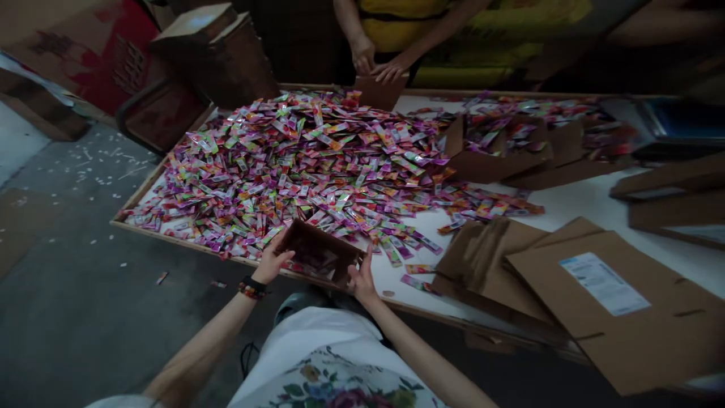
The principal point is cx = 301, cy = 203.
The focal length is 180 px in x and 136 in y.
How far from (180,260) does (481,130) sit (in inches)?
75.59

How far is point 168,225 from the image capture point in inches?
29.23

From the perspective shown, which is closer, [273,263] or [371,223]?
[273,263]

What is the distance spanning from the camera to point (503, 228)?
1.448ft

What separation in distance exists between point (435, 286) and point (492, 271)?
0.181 m

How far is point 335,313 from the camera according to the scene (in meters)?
0.383

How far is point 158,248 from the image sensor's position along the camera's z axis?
4.549 ft

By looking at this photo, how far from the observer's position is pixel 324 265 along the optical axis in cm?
59.0

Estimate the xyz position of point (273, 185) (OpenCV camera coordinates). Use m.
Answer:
(-0.102, -0.088, 0.641)

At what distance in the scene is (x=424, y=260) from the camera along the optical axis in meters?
0.569

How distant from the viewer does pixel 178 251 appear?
136.8 centimetres

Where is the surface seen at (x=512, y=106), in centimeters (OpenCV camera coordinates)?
(86.1, -52.8, 72.1)

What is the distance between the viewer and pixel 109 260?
4.707 ft

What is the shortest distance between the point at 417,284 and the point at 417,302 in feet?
0.216

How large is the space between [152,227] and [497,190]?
4.471ft

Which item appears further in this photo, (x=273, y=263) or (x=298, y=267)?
(x=298, y=267)

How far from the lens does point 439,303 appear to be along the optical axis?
51.8 centimetres

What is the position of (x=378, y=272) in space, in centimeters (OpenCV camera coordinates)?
(24.7, 29.2, 57.1)

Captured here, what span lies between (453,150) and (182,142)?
3.688ft

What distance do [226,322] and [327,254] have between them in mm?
372
